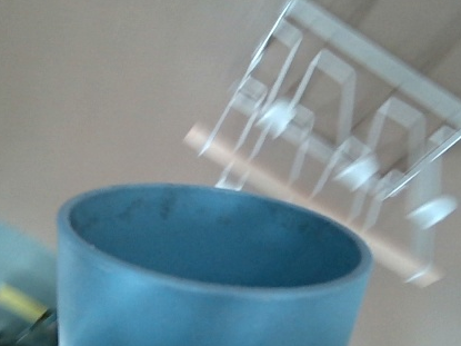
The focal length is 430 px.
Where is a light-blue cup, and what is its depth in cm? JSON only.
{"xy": [208, 307], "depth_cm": 9.1}
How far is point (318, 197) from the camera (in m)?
0.60
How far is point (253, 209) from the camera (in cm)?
15.4
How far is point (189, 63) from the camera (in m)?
0.51
